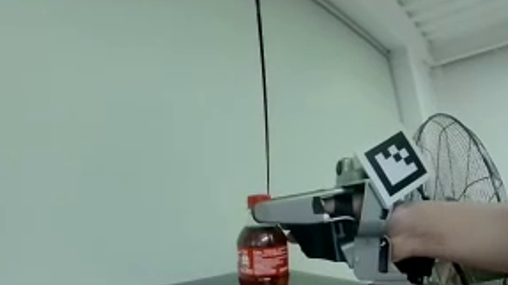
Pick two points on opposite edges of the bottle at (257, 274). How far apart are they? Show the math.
True span: about 5.3 cm
Edges: (239, 274), (287, 274)
Apparent span = 287 - 239 = 48 px
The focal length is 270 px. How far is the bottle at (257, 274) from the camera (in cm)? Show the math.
Depth = focal length * true span / apparent span = 270 * 5.3 / 48 = 29.8 cm
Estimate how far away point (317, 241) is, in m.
0.304
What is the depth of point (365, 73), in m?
1.854
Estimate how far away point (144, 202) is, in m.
0.841
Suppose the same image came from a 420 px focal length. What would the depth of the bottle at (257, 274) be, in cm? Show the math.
Depth = focal length * true span / apparent span = 420 * 5.3 / 48 = 46.4 cm
